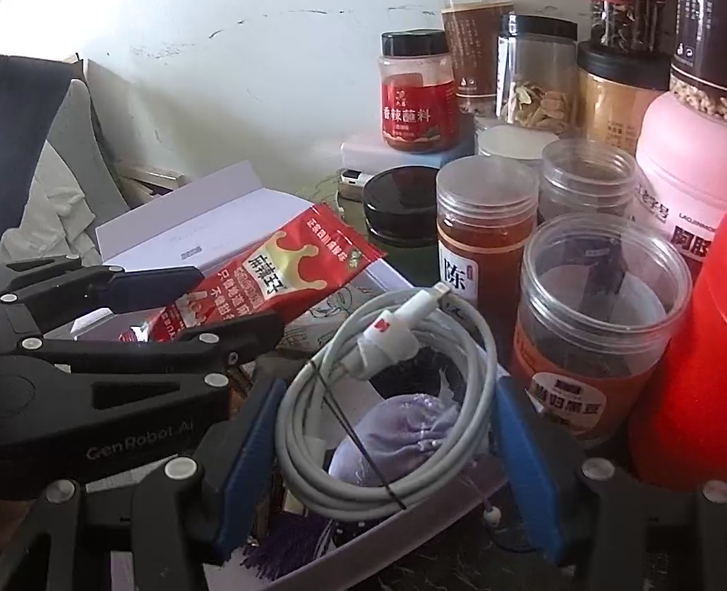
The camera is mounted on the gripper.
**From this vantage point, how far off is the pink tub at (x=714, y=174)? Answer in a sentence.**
The distance from the camera to the pink tub at (x=714, y=174) is 15.4 cm.

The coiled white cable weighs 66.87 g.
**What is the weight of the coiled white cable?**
The coiled white cable weighs 66.87 g.

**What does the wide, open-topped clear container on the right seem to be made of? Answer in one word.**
Plastic

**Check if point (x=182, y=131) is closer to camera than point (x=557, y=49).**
no

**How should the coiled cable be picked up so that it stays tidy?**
Grip the whole bundle gently around its loops, without pulling on the connector or the thin tie.

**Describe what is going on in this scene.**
A gripper with black arms and blue pads is positioned around a coiled white cable, above an open pale box holding a purple pouch and other small items. A red packet lies across the box, and many jars and containers are crowded together on the right. A pale, cracked wall is behind them.

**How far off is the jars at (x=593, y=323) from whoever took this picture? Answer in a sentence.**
The jars at (x=593, y=323) has a depth from the camera of 15.9 cm.

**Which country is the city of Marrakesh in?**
Marrakesh is in Morocco.

